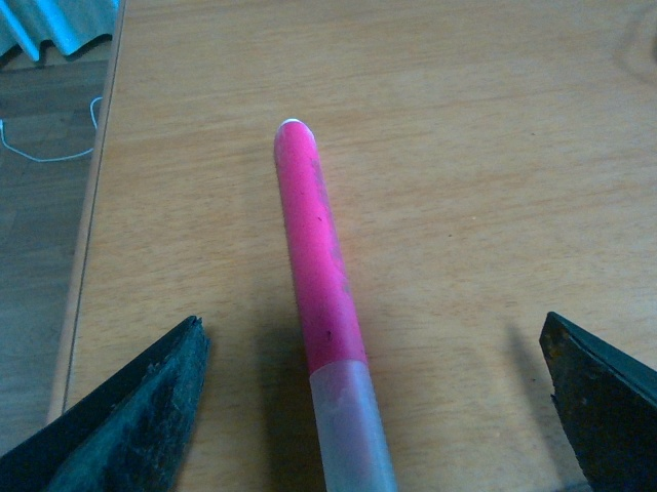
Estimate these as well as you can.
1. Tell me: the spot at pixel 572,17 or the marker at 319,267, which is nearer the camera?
marker at 319,267
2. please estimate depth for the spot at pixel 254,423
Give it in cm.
10.5
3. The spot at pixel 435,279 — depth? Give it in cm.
13.0
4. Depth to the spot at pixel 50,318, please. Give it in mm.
693
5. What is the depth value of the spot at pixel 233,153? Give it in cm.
16.8
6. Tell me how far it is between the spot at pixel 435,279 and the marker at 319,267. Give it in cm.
3.9
